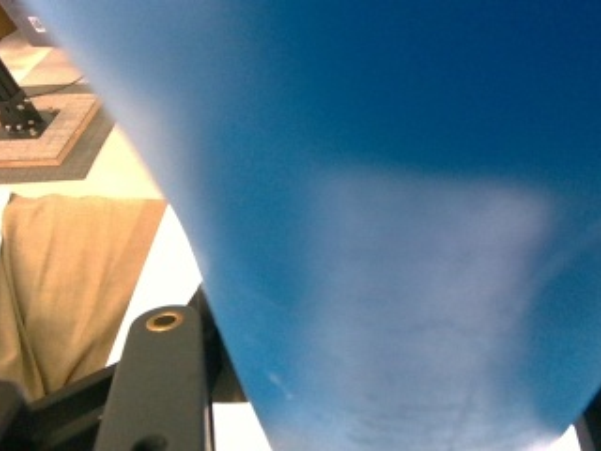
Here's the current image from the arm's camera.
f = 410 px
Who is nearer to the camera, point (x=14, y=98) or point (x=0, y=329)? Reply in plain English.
Point (x=0, y=329) sits closer.

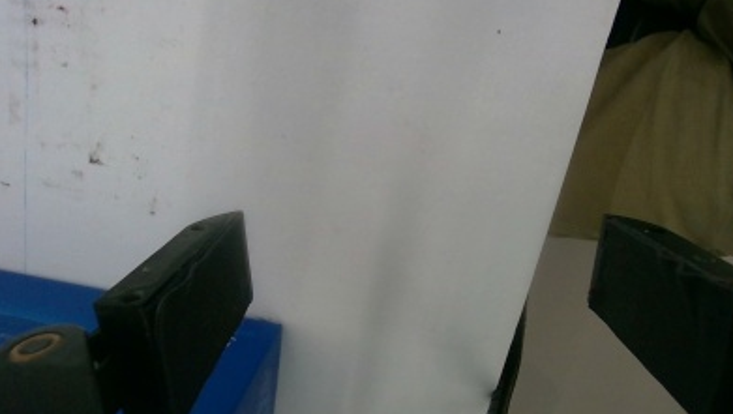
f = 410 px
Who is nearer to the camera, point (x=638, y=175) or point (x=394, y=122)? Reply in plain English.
Point (x=394, y=122) sits closer.

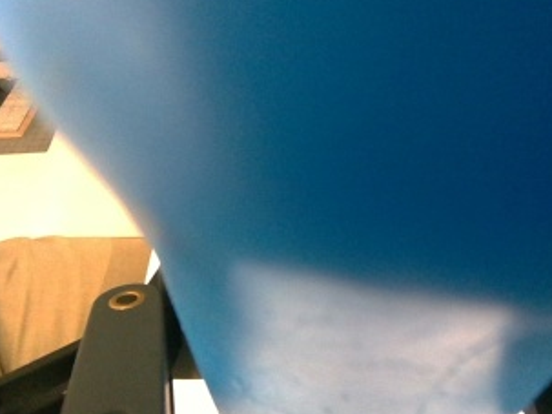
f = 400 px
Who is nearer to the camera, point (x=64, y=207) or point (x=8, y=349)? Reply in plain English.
Point (x=8, y=349) sits closer.

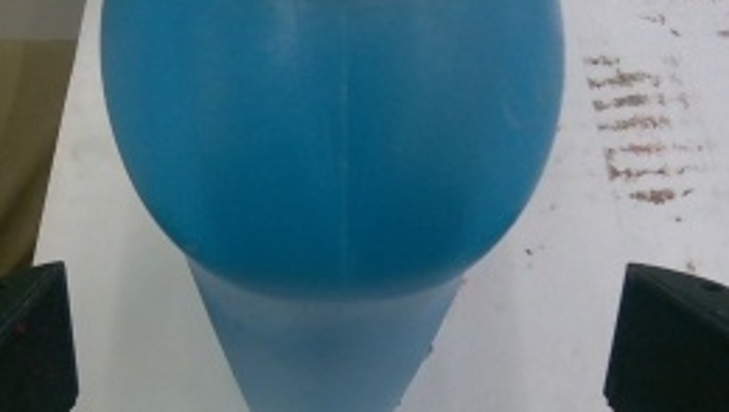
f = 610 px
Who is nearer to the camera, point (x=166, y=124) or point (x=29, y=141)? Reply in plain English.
Point (x=166, y=124) sits closer.

